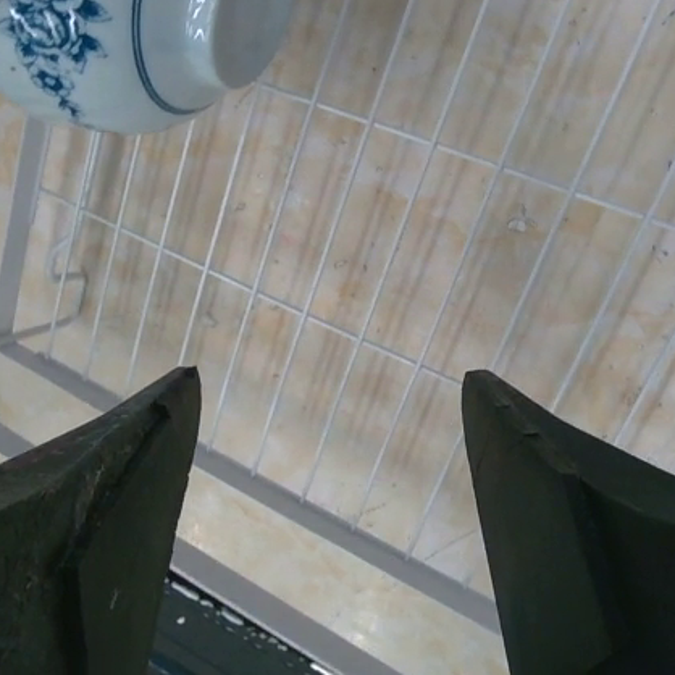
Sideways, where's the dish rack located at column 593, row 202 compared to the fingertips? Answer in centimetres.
right by 10.6 centimetres

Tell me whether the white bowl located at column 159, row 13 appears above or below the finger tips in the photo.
above

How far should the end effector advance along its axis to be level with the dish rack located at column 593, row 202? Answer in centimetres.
approximately 11.6 centimetres

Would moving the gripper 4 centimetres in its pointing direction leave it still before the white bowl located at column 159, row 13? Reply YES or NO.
YES

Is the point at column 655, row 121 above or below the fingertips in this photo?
above

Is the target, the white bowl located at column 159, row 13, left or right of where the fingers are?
left

